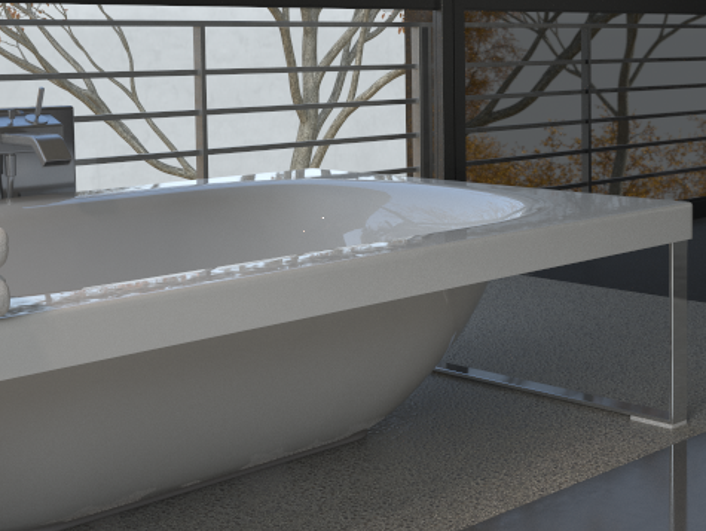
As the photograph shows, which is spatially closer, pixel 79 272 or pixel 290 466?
pixel 290 466

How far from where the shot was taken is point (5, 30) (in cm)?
1762

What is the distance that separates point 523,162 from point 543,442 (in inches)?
82.2

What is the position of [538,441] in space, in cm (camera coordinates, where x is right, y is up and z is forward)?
(41, -38, 290)

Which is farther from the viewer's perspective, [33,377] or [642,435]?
[642,435]

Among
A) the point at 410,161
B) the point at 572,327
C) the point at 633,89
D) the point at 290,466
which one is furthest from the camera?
the point at 410,161

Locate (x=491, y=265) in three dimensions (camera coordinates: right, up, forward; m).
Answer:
(0.26, 0.00, 2.47)

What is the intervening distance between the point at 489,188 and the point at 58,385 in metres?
1.39

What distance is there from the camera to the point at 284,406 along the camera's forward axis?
2583 millimetres

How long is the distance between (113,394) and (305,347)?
400 millimetres

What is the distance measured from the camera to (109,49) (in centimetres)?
566

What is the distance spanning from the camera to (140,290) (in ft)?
6.62

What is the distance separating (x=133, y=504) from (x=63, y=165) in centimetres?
91

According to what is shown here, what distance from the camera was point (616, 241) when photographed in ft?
8.94

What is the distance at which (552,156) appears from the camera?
15.4 ft

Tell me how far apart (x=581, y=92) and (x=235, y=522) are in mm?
2540

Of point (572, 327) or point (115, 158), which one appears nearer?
point (572, 327)

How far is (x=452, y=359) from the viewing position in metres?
3.65

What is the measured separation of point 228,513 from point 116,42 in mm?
3506

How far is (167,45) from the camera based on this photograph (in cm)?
582

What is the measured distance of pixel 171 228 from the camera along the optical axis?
335 centimetres

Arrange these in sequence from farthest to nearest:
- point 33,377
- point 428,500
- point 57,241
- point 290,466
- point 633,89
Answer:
point 633,89, point 57,241, point 290,466, point 428,500, point 33,377

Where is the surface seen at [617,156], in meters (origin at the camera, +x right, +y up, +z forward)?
(0.91, 0.37, 4.48)
